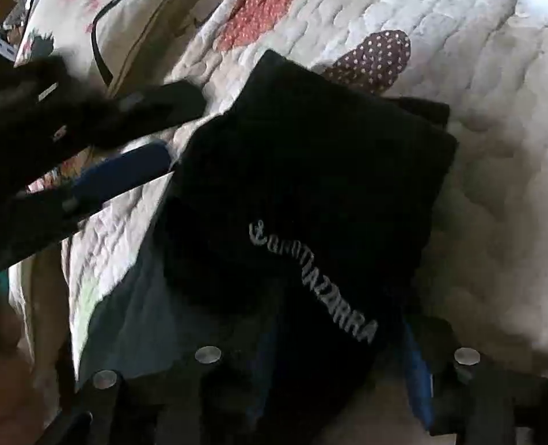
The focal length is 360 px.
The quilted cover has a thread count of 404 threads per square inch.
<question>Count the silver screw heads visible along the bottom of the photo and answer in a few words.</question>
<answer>Three screw heads</answer>
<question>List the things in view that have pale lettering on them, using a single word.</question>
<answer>Cloth</answer>
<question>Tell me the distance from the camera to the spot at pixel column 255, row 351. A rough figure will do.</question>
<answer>The camera is 9 cm from the spot at pixel column 255, row 351.</answer>
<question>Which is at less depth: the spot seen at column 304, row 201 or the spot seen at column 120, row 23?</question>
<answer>Looks like the spot seen at column 304, row 201.</answer>
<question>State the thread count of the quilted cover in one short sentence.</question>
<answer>The quilted cover's thread count is 404 threads per square inch.</answer>
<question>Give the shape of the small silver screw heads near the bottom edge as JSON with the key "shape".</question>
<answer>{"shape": "round"}</answer>
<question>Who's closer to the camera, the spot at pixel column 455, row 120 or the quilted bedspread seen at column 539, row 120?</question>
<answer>The quilted bedspread seen at column 539, row 120, by the look of it.</answer>
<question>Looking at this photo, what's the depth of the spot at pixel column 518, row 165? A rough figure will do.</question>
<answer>Approximately 10 cm.</answer>
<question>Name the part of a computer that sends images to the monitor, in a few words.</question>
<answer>The graphics card (GPU)</answer>
